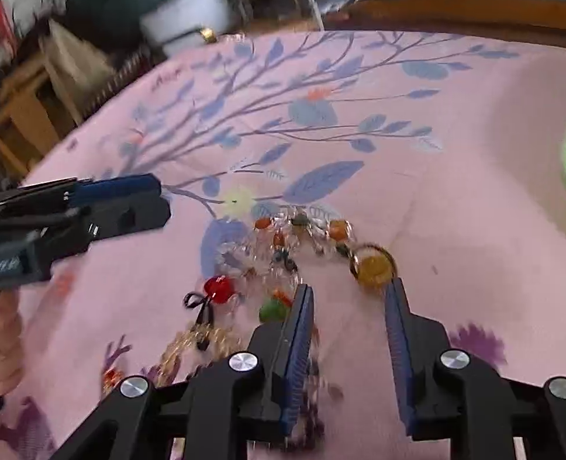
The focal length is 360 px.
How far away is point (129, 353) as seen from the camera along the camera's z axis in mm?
193

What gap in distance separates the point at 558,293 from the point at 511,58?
0.813 ft

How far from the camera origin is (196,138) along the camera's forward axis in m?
0.335

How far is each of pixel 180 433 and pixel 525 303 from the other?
137mm

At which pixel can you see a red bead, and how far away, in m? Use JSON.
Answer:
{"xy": [219, 289], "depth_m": 0.189}

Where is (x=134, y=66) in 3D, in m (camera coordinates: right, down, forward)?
(-0.737, -0.748, 1.481)

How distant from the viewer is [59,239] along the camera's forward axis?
12.8cm

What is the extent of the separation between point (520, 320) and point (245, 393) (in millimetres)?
114

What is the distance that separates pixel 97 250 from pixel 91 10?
1.548 meters

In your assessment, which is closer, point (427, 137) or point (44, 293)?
point (427, 137)

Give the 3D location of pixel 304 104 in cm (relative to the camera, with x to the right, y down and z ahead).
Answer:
(1.7, -11.1, 30.4)

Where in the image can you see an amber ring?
(373, 265)

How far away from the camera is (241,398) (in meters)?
0.072

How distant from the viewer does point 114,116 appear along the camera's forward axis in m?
0.519

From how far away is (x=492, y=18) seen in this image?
11.50 inches

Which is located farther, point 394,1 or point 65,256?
point 394,1

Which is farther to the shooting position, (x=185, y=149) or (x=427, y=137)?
(x=185, y=149)

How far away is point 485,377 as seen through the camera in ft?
0.214

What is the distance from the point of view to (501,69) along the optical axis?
244 millimetres
